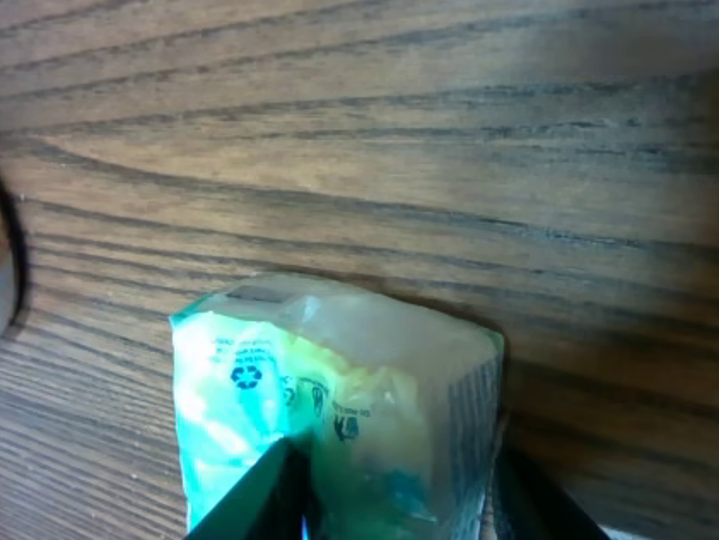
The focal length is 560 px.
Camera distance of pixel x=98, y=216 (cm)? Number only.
13.0
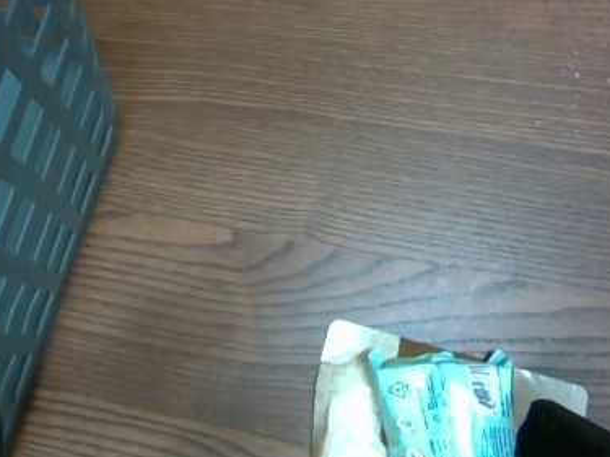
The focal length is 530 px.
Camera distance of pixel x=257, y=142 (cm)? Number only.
36.3
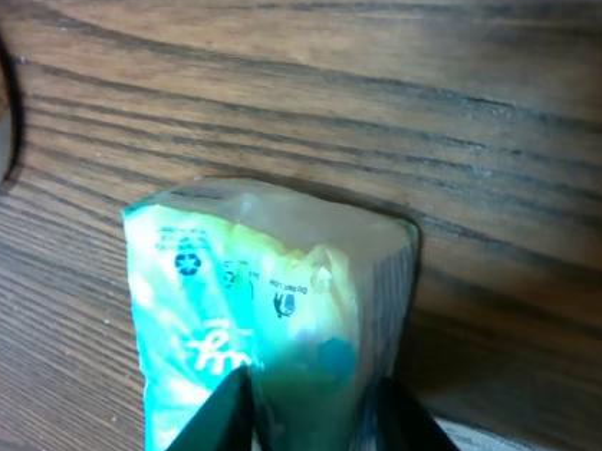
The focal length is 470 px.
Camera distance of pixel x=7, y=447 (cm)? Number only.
20.0
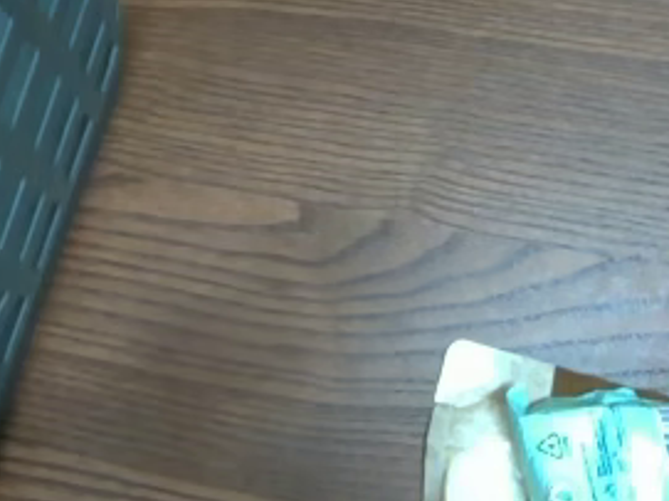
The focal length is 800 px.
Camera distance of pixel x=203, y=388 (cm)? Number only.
33.8
